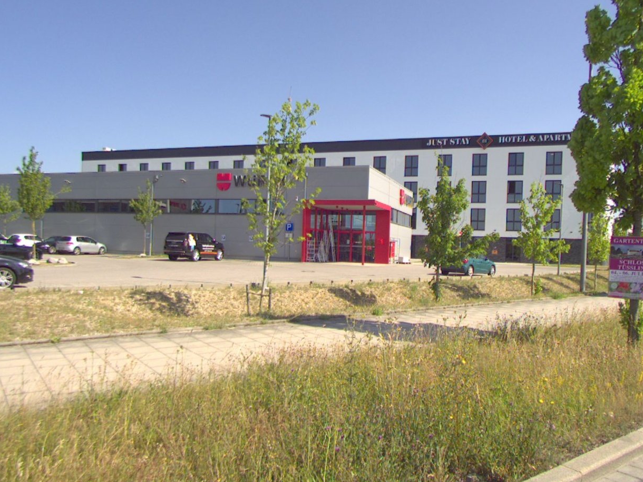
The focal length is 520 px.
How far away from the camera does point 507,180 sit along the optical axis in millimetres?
61181

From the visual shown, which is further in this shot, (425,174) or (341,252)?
(425,174)

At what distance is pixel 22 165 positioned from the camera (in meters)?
27.0

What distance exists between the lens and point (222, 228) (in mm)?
40367

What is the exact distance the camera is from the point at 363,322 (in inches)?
361

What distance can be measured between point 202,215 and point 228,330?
3403 centimetres

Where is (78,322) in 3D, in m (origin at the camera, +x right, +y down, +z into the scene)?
(-3.91, 1.27, 8.37)

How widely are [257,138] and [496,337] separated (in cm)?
804

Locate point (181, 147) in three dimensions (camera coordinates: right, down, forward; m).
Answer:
(-20.69, -13.23, 77.14)

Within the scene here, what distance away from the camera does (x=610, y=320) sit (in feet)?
28.6

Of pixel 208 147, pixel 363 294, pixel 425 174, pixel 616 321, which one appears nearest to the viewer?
pixel 616 321

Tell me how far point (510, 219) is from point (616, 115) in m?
57.0

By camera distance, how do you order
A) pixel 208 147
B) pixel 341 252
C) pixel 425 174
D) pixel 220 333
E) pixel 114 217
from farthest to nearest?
pixel 208 147
pixel 425 174
pixel 114 217
pixel 341 252
pixel 220 333

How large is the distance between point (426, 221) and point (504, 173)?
47.2 m

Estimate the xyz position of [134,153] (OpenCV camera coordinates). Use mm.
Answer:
(-28451, -12839, 79932)

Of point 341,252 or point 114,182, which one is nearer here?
point 341,252

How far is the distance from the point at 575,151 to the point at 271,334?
5.38 m

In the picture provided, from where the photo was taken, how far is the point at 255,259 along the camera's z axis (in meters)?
39.2

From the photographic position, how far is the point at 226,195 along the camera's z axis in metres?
40.3

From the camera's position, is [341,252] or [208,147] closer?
[341,252]

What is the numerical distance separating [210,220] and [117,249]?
9.28 m

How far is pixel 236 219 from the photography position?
39.9 metres

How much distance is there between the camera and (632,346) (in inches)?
266
